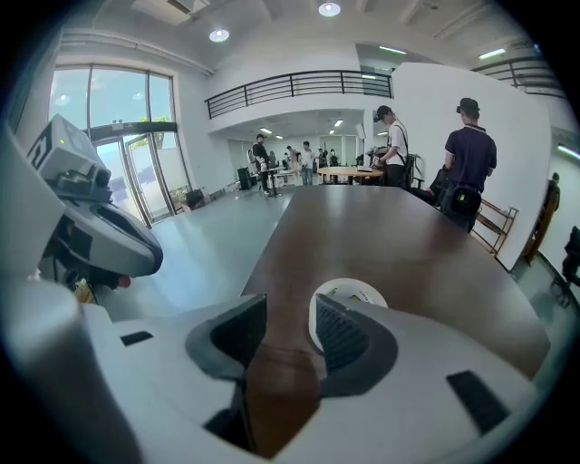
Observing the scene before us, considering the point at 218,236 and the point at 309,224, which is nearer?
the point at 309,224

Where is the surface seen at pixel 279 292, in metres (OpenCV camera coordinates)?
(-0.017, 0.123, 0.255)

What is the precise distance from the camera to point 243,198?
4.439 meters

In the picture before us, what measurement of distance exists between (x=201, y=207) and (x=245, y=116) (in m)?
3.364

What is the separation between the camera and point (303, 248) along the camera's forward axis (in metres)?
0.372

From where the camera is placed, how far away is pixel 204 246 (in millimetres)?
2104

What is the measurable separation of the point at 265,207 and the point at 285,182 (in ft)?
8.099

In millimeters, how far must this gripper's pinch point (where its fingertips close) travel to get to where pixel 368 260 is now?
283

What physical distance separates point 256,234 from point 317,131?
5379 mm

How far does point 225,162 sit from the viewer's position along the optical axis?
537.3 centimetres

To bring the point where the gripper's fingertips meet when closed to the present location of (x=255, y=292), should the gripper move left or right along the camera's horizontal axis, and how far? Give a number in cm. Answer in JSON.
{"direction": "left", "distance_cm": 6.0}

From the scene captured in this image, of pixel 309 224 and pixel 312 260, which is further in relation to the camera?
pixel 309 224

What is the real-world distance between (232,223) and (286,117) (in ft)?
13.338

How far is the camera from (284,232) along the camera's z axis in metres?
0.454

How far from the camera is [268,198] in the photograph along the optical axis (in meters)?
4.009

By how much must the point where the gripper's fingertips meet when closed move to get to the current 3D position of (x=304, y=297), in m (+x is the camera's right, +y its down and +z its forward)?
(0.038, 0.074, 0.134)

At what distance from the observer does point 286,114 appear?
3.616 meters

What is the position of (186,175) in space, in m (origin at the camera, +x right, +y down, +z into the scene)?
(-3.548, -1.902, 3.928)

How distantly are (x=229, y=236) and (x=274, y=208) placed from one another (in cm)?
130.8

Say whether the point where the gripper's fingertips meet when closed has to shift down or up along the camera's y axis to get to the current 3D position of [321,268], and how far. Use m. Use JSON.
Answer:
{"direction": "down", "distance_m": 0.035}

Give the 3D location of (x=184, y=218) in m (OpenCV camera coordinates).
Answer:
(-2.980, -0.318, 3.374)

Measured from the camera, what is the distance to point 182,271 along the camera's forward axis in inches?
63.23

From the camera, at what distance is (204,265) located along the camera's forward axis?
1.706 m

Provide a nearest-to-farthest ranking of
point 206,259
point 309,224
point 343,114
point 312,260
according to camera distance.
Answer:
1. point 312,260
2. point 309,224
3. point 206,259
4. point 343,114

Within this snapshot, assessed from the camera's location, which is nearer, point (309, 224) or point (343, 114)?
point (309, 224)

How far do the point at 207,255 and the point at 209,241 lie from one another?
1.306 ft

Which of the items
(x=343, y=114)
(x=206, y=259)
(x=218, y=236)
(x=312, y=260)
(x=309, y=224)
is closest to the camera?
(x=312, y=260)
